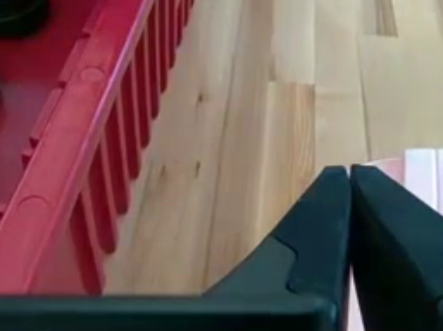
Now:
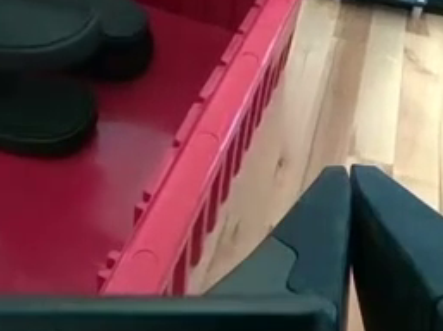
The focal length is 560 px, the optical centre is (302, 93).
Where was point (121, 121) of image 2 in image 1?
[23, 81]
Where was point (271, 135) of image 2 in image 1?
[187, 73]
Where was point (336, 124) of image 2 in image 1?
[254, 54]
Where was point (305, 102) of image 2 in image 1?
[219, 35]
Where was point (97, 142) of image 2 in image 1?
[1, 106]
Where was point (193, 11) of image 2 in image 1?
out of view
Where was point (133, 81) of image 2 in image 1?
[31, 38]
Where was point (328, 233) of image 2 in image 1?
on the gripper
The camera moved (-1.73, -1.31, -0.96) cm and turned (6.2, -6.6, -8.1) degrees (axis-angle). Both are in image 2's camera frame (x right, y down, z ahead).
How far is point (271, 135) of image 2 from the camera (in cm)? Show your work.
In image 1: (187, 73)
Lens distortion: small
With the camera's turn undone = (187, 73) rotated by (-6.2, 6.6, 8.1) degrees = (252, 122)
Parallax in x = 252 − 271 = -19 px
Pixels from centre = 252 − 302 = -50 px
Depth = (focal length × move right − pixels from centre × move ahead) / parallax = (560 × (-1.73) − (-50) × (-0.96)) / (-19) = (-968.8 − 48) / (-19) = -1016.8 / (-19) = 53.5 cm
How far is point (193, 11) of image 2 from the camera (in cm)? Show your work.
In image 1: out of view, so can't triangulate
Depth by eye ≈ 64.3 cm
